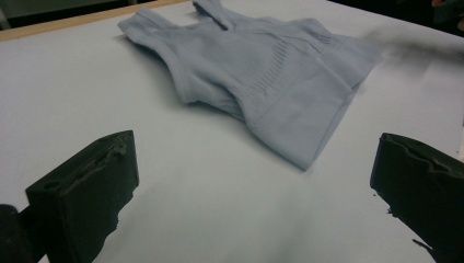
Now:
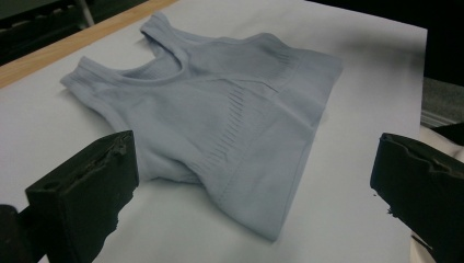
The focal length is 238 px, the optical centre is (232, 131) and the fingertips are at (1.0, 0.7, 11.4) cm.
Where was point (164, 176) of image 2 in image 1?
[203, 100]
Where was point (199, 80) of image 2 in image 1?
[246, 31]
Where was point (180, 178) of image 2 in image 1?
[218, 102]
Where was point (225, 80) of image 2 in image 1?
[271, 34]
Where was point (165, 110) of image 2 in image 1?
[212, 48]
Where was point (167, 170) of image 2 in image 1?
[208, 92]
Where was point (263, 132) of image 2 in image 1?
[302, 81]
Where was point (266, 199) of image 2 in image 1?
[300, 135]
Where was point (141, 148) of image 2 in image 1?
[186, 71]
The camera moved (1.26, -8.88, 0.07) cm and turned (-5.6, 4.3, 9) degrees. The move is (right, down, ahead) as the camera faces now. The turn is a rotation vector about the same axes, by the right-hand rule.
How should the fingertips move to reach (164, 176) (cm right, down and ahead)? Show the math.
Same point in image 1: (203, 100)
Lens distortion: small
Corrected for the turn = (203, 100) rotated by (5.6, -4.3, -9) degrees = (178, 82)
Parallax in y = 82 − 176 = -94 px
Pixels from centre = 82 − 131 = -49 px
Depth = (focal length × move down − pixels from centre × move ahead) ÷ parallax = (238 × (-8.88) − (-49) × 0.07) ÷ (-94) = (-2113.44 − (-3.43)) ÷ (-94) = -2110.01 ÷ (-94) = 22.4 cm
Right of the camera = (x − centre x) × depth ÷ focal length = (164 − 232) × 22.4 ÷ 238 = -6.4 cm
Down from the camera = (y − centre y) × depth ÷ focal length = (176 − 131) × 22.4 ÷ 238 = 4.2 cm
Offset = (right, down, depth) − fingertips = (-6.4, 4.2, 22.4) − (1.0, 0.7, 11.4) = (-7.4, 3.5, 11.0) cm
Is that point where the fingertips would close? no
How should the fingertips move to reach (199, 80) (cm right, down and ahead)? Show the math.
Same point in image 1: (246, 31)
Lens distortion: small
Corrected for the turn = (246, 31) rotated by (5.6, -4.3, -9) degrees = (210, 3)
Parallax in y = 3 − 80 = -77 px
Pixels from centre = 3 − 131 = -128 px
Depth = (focal length × move down − pixels from centre × move ahead) ÷ parallax = (238 × (-8.88) − (-128) × 0.07) ÷ (-77) = (-2113.44 − (-8.96)) ÷ (-77) = -2104.48 ÷ (-77) = 27.3 cm
Right of the camera = (x − centre x) × depth ÷ focal length = (199 − 232) × 27.3 ÷ 238 = -3.8 cm
Down from the camera = (y − centre y) × depth ÷ focal length = (80 − 131) × 27.3 ÷ 238 = -5.8 cm
Offset = (right, down, depth) − fingertips = (-3.8, -5.8, 27.3) − (1.0, 0.7, 11.4) = (-4.8, -6.5, 15.9) cm
Is that point where the fingertips would close? no
